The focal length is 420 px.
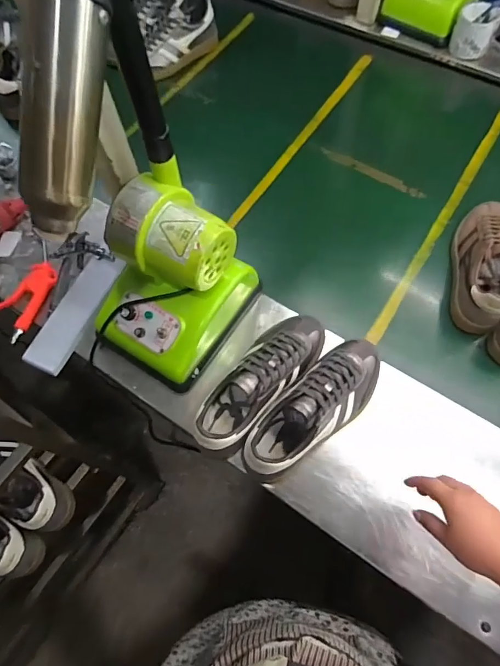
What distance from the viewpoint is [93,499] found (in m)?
0.999

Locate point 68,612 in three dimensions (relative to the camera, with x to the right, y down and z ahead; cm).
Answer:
(-49.0, 75.4, 112.1)

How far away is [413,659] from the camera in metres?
0.967

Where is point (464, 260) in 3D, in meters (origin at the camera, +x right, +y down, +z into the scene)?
(0.374, -0.126, 0.727)

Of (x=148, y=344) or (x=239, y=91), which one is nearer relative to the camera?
(x=148, y=344)

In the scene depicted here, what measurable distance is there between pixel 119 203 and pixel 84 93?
192mm

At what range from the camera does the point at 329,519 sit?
1.910 ft

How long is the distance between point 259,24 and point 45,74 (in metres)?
1.056

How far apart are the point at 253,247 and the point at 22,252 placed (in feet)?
2.747

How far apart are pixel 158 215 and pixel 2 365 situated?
124.7cm

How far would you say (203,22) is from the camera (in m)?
0.994

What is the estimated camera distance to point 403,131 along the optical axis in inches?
46.30

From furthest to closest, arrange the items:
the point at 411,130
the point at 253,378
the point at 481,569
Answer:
the point at 411,130 > the point at 253,378 > the point at 481,569

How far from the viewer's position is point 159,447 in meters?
1.250

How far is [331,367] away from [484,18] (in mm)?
863

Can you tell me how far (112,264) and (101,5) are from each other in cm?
45.1

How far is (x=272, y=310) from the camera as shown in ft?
2.366

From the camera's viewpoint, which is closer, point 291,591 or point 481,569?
point 481,569

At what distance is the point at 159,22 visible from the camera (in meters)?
0.971

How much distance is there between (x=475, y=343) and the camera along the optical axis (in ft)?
2.491

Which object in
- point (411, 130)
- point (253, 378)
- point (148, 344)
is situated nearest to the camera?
point (253, 378)

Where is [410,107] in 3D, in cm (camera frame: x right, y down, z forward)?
(43.7, -61.3, 113.0)

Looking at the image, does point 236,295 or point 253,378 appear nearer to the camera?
point 253,378
